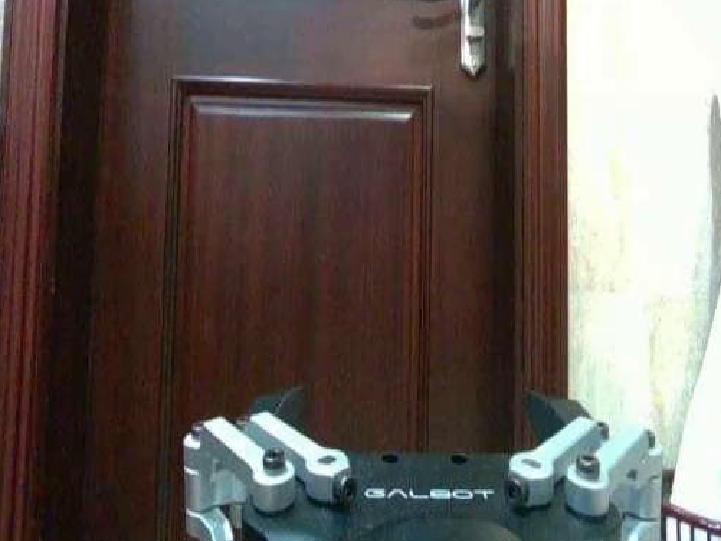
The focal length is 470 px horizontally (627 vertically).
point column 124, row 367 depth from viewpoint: 785 mm.
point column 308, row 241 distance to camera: 791 mm.
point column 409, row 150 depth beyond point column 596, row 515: 672 mm.
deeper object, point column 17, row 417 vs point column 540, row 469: Point column 17, row 417.
